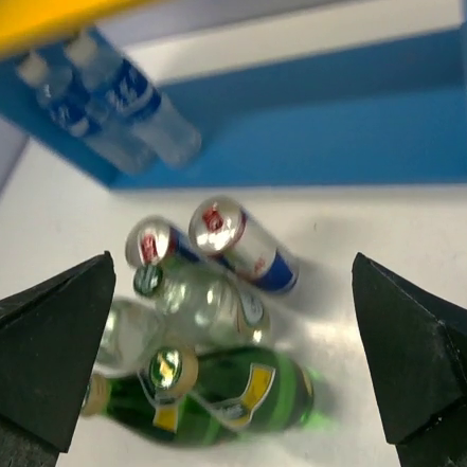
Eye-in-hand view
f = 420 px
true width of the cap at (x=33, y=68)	3.3 centimeters
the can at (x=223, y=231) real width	4.6 centimeters
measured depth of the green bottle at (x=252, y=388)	28.7 centimeters
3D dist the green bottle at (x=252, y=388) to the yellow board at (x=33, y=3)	37.9 centimeters
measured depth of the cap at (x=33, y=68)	46.7 centimeters
